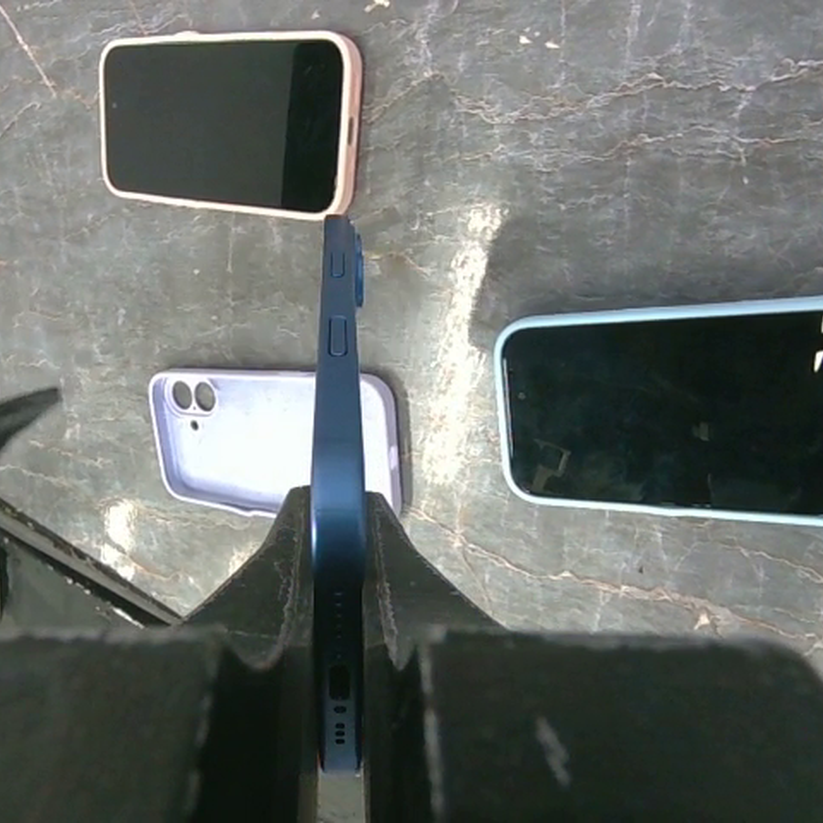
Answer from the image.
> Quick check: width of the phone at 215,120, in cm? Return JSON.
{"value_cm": 7.5}
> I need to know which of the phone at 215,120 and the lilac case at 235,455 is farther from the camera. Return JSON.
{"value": "lilac case"}
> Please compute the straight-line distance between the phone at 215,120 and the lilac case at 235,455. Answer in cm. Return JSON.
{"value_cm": 17.0}
